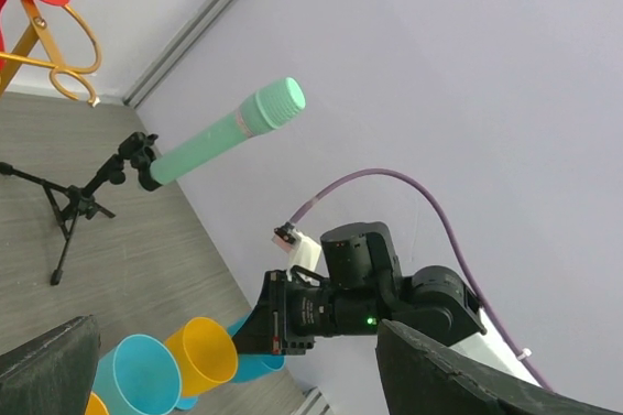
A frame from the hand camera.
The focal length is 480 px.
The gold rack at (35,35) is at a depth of 352 millimetres.
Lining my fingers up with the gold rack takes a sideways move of 151 millimetres left.
